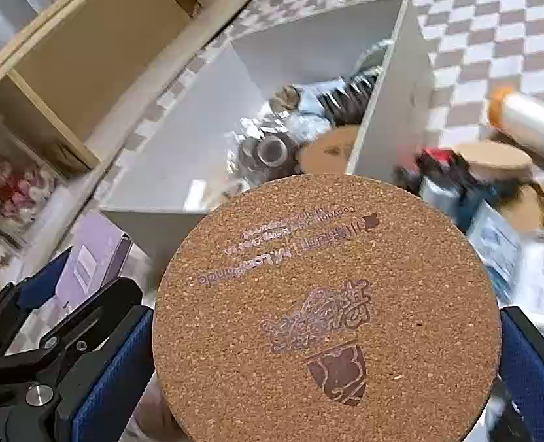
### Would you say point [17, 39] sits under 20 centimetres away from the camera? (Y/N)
N

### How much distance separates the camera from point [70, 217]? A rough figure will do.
66 centimetres

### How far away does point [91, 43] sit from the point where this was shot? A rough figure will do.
90 centimetres

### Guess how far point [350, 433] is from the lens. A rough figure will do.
8 centimetres

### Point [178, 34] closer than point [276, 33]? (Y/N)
N

